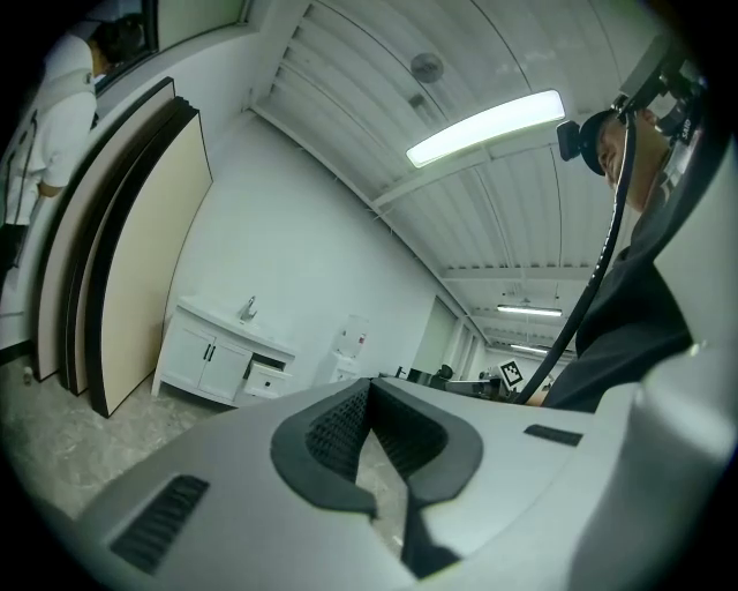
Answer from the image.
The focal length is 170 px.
Query: Check whether the surface at (441, 162) lies at a greater depth than the surface at (257, 374).
Result: yep
Query: Depth of the surface at (292, 373) from the viewer?
Result: approximately 1.81 m
Query: Work out which of the surface at (498, 251) and the surface at (277, 187) is closer to the camera.
Result: the surface at (277, 187)
